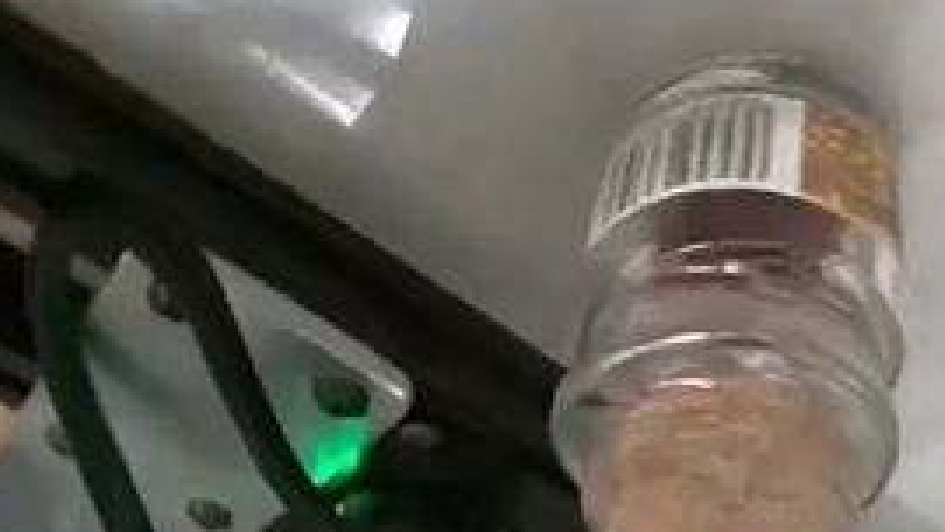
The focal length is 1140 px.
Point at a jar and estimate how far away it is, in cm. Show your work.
Location: (722, 425)
Edges: (586, 312), (900, 335)
Size in pixels = sqrt((900 - 586)^2 + (335 - 312)^2) = 315 px
True size ≈ 3.5 cm
Depth = focal length * true size / size in pixels = 1140 * 3.5 / 315 = 12.7 cm
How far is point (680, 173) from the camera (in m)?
0.14
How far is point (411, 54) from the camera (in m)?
0.16
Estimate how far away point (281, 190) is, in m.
0.18
